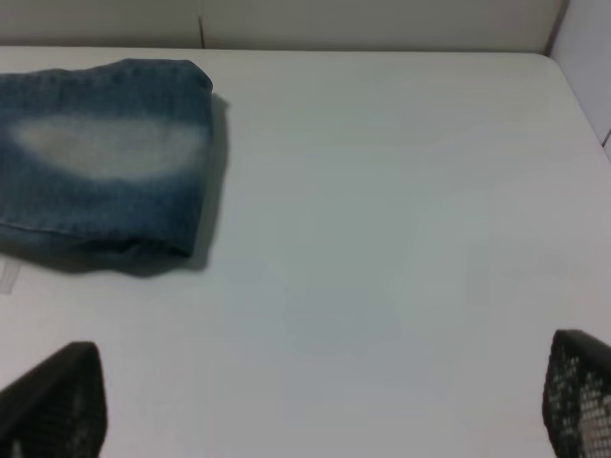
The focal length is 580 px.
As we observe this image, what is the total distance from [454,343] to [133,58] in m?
0.47

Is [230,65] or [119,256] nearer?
[119,256]

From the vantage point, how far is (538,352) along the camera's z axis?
0.43 meters

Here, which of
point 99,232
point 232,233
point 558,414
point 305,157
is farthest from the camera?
point 305,157

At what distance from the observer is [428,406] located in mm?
397

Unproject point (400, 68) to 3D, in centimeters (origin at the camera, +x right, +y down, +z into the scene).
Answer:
(10.5, -18.3, 66.3)

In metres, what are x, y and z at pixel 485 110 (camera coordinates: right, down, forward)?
(0.188, -0.126, 0.619)

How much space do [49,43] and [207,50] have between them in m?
0.18

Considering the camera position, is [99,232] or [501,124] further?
[501,124]

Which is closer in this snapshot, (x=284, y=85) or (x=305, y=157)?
(x=305, y=157)

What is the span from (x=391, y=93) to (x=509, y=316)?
0.29 meters

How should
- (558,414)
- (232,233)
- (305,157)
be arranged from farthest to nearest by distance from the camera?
(305,157) > (232,233) > (558,414)

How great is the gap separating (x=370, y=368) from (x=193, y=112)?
28.9 cm

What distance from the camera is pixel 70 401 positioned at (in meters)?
0.10

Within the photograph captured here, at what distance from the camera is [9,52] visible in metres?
0.65

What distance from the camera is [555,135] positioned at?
1.961ft

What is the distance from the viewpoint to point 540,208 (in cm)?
52.7

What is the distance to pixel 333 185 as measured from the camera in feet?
1.75

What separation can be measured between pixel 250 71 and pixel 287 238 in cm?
24.5

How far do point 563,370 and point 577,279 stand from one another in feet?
1.33

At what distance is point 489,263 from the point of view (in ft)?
1.58

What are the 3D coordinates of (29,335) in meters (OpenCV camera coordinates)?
(-0.198, 0.075, 0.416)

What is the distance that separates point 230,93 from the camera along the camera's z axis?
0.62m
